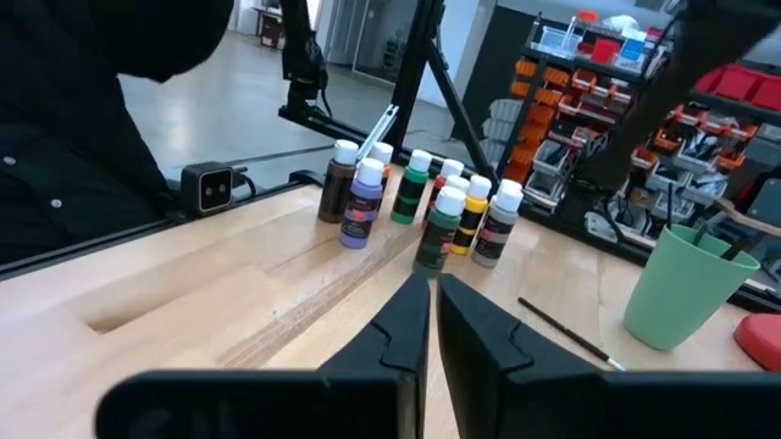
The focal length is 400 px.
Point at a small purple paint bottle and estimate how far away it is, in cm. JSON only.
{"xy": [364, 199], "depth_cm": 43.0}
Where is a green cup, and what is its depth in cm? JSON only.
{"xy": [690, 281], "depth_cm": 39.9}
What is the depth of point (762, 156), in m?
1.744
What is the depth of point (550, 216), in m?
0.700
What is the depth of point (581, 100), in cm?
201.0
